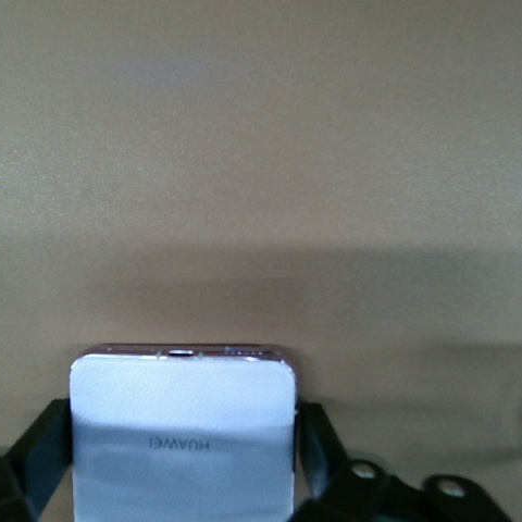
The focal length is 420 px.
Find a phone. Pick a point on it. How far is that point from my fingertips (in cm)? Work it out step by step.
Where the fingertips would meet: at (191, 415), depth ≈ 16.4 cm
Phone: at (184, 429), depth ≈ 14.0 cm
Ahead = object depth − fingertip depth = 14.0 − 16.4 = -2.4 cm
Right of the fingertips ≈ -0.1 cm
Down from the fingertips ≈ -0.4 cm
Distance = √(ahead² + right² + down²) = √((-2.4)² + (-0.1)² + (-0.4)²) = 2.4 cm
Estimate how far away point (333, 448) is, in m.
0.119
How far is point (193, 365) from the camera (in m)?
0.139
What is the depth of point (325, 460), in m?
0.117
